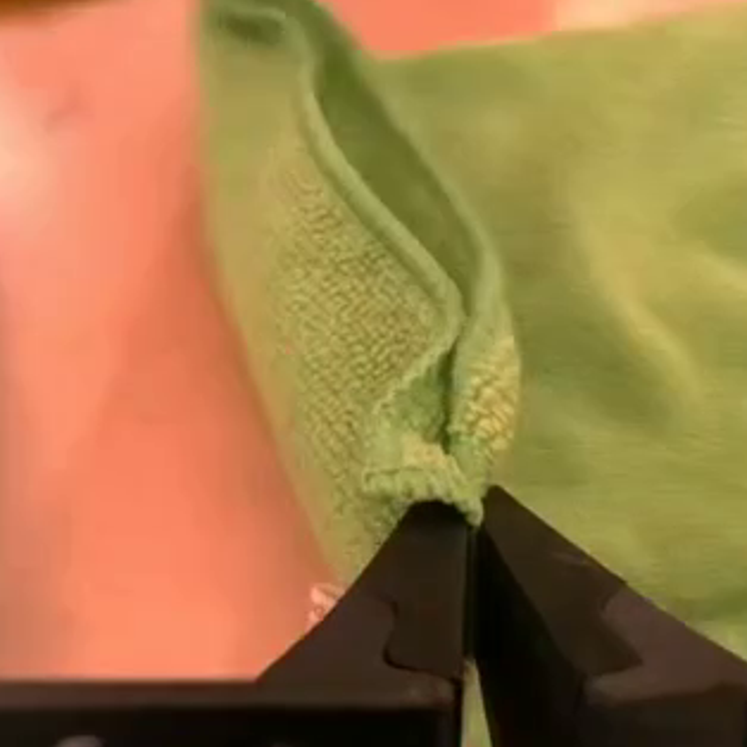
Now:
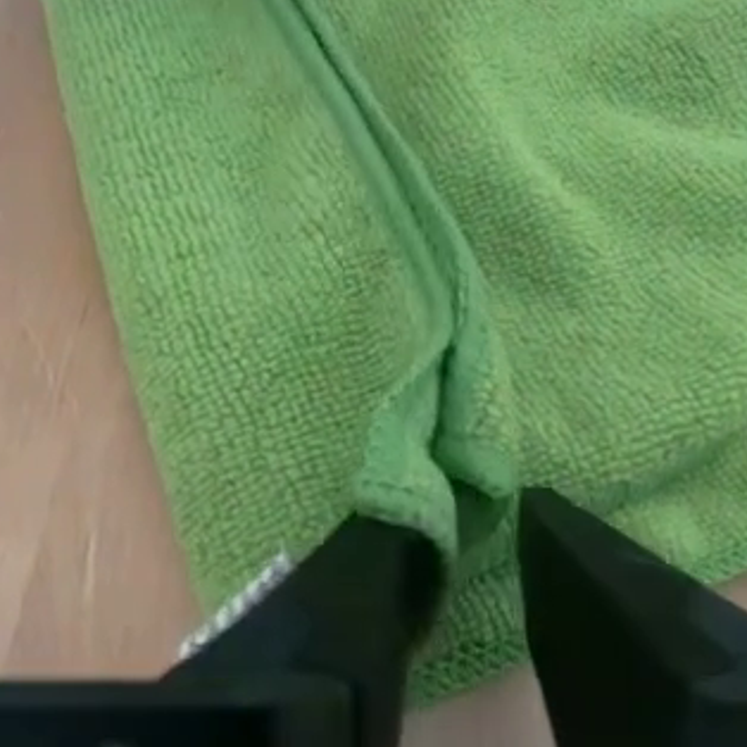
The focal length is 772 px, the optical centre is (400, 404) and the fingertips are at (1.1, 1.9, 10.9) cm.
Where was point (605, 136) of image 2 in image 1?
[697, 283]
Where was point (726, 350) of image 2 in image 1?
out of view
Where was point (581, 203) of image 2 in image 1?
[670, 342]
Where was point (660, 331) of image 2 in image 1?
[733, 464]
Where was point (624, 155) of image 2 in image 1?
[714, 300]
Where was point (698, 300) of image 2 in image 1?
out of view
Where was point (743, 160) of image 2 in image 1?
out of view
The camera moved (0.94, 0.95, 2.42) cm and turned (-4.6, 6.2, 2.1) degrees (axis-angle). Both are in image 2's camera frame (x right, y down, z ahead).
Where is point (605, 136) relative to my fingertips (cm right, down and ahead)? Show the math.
Match in image 1: (697, 283)
Lens distortion: small
Without the rotation = (697, 283) rotated by (4.6, -6.2, -2.1) degrees = (603, 215)
Disparity in y = 215 - 136 = 79 px
Pixels from centre = 215 - 404 = -189 px
Depth = (focal length * move down - pixels from centre * move ahead) / disparity = (772 * 0.95 - (-189) * 2.42) / 79 = (733.4 - (-457.38)) / 79 = 1190.78 / 79 = 15.1 cm
Right of the camera = (x - centre x) * depth / focal length = (605 - 400) * 15.1 / 772 = 4.0 cm
Down from the camera = (y - centre y) * depth / focal length = (136 - 404) * 15.1 / 772 = -5.2 cm
Offset = (right, down, depth) - fingertips = (4.0, -5.2, 15.1) - (1.1, 1.9, 10.9) = (2.9, -7.1, 4.2) cm
Between the fingers? no
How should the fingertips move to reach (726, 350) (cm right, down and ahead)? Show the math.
Match in image 1: out of view, so can't triangulate
Estimated depth ~ 12.9 cm
Right of the camera = (x - centre x) * depth / focal length = (726 - 400) * 12.9 / 772 = 5.4 cm
Down from the camera = (y - centre y) * depth / focal length = (350 - 404) * 12.9 / 772 = -0.9 cm
Offset = (right, down, depth) - fingertips = (5.4, -0.9, 12.9) - (1.1, 1.9, 10.9) = (4.3, -2.8, 2.0) cm
Between the fingers? no
